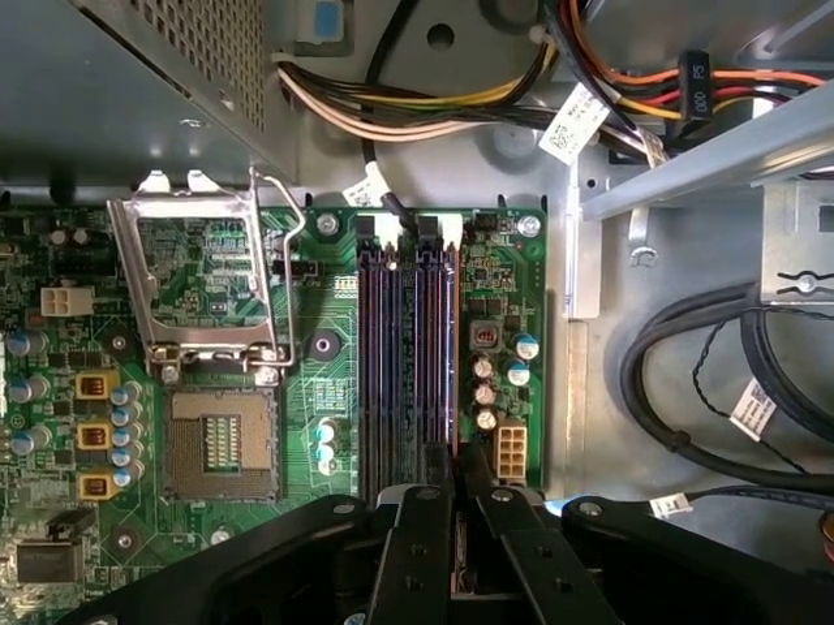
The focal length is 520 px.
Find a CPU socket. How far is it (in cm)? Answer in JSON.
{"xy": [218, 443], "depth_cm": 18.8}
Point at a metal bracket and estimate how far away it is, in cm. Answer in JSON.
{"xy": [710, 163], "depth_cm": 10.4}
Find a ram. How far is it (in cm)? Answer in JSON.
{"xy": [454, 358], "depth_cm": 17.2}
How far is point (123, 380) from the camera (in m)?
0.187
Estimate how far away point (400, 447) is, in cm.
17.9
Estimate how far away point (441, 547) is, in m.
0.092
